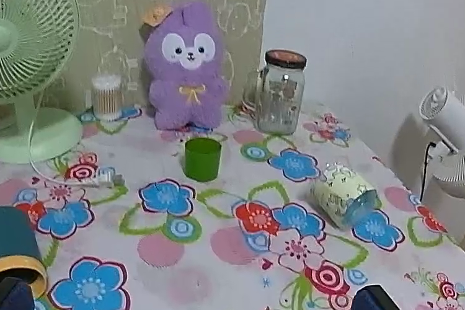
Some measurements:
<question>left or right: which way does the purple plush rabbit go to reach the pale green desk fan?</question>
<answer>Left</answer>
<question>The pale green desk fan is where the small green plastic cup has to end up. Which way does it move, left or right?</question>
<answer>Left</answer>
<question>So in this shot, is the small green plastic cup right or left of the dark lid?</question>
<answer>Left</answer>
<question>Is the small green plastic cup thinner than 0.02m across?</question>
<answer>Nope</answer>
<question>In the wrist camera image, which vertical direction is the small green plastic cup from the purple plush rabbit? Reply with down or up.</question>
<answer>Down</answer>
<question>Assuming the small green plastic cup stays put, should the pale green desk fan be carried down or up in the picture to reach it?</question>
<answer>Down</answer>
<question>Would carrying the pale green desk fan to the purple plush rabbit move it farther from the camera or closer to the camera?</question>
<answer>Farther</answer>
